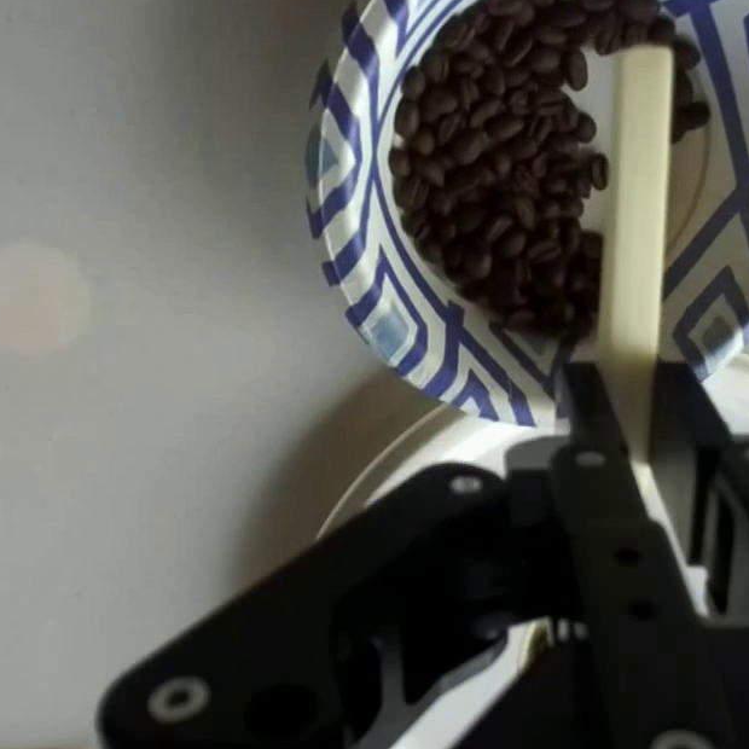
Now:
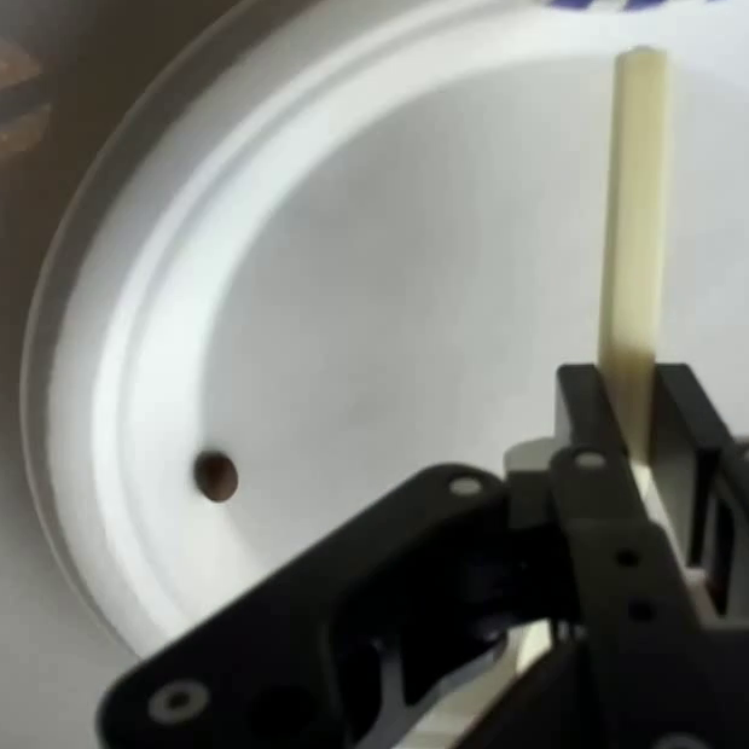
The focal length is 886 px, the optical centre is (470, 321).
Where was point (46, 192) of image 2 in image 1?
[282, 525]
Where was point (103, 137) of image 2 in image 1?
[314, 491]
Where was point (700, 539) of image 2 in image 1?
on the gripper
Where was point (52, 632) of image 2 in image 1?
out of view
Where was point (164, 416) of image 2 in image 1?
hidden
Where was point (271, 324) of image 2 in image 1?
hidden
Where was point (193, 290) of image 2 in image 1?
hidden
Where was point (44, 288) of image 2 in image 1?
hidden
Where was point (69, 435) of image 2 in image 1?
hidden
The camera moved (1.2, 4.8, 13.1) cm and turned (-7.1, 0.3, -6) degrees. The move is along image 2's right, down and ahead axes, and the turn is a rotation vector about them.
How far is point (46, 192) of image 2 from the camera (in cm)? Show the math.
Same point in image 1: (282, 525)
Lens distortion: small
Corrected for the turn = (282, 525) rotated by (7.1, -0.3, 6) degrees = (267, 392)
Shift in x = 267 - 46 = 221 px
Pixels from centre = 267 - 470 = -203 px
Depth = (focal length × move right - pixels from centre × move ahead) / shift = (886 × 1.2 - (-203) × 13.1) / 221 = (1063.2 - (-2659.3)) / 221 = 3722.5 / 221 = 16.8 cm
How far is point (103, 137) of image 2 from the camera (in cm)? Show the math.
Same point in image 1: (314, 491)
Lens distortion: small
Corrected for the turn = (314, 491) rotated by (7.1, -0.3, 6) degrees = (301, 362)
Shift in y = 362 - 137 = 225 px
Pixels from centre = 362 - 321 = 41 px
Depth = (focal length × move down - pixels from centre × move ahead) / shift = (886 × 4.8 - 41 × 13.1) / 225 = (4252.8 - 537.1) / 225 = 3715.7 / 225 = 16.5 cm
